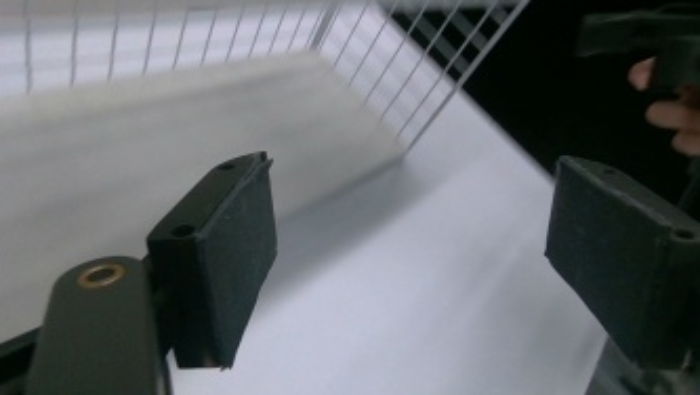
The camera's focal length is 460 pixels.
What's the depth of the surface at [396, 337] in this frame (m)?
The surface at [396, 337] sits about 0.324 m away.
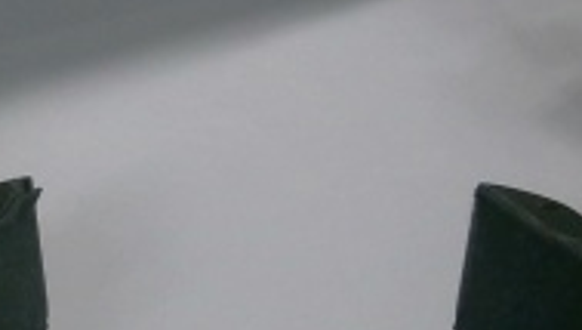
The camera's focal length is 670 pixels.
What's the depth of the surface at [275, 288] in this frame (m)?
The surface at [275, 288] sits about 0.219 m away.
